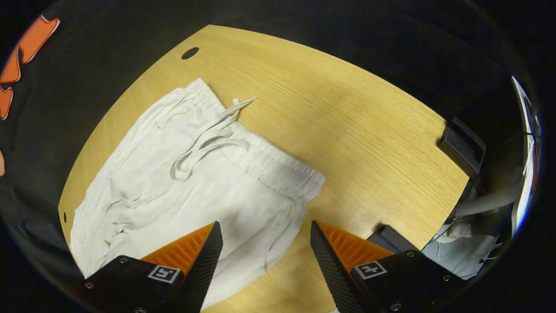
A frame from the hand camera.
- Compute the depth of point (x=298, y=248) in camera coordinates.
- 7.0 inches.
- Compute the depth of point (x=284, y=24) in camera coordinates.
- 19.4 inches.
- Compute the depth of point (x=393, y=133) in camera coordinates.
- 8.0 inches.
